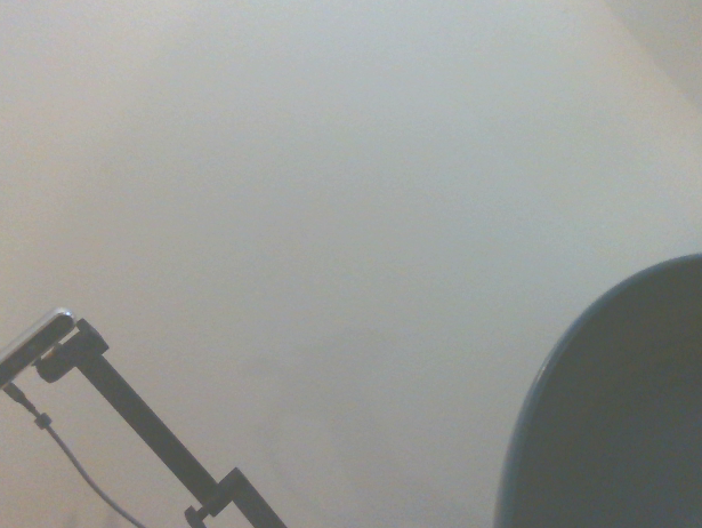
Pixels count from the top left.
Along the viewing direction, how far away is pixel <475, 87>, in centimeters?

99 cm

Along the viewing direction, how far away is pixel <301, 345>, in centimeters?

90 cm

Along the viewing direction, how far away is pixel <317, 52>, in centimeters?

97 cm

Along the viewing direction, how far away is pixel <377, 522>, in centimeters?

87 cm

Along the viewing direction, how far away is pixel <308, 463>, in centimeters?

88 cm

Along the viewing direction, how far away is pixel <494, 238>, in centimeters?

96 cm

